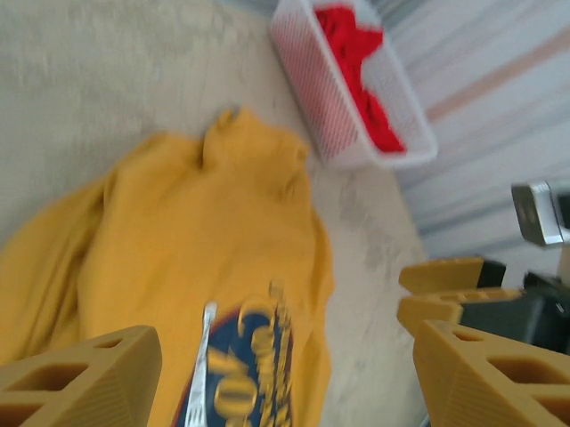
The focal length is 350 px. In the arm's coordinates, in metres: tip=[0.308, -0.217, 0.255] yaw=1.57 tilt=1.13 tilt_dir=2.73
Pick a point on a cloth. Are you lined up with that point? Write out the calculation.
Cloth: pixel (194, 224)
Where the gripper would land if lowered straight down: (68, 379)
Gap right in the image: about 0.050 m
Gap up in the image: about 0.121 m
Image right, in the arm's axes = (cos(yaw), sin(yaw)) = (cos(1.57), sin(1.57)) = (0.001, 1.000)
Image up, in the arm's axes = (-sin(yaw), cos(yaw)) = (-1.000, 0.001)
Move = gap right * image right + gap up * image up = 0.050 * (0.001, 1.000) + 0.121 * (-1.000, 0.001) = (-0.121, 0.050) m
New position = tip + move = (0.308, -0.217) + (-0.121, 0.050) = (0.187, -0.167) m
Length of the move = sqrt((-0.121)^2 + 0.050^2) = 0.131 m
Lined up (within 0.02 m)? 0.131 >= 0.02, so no
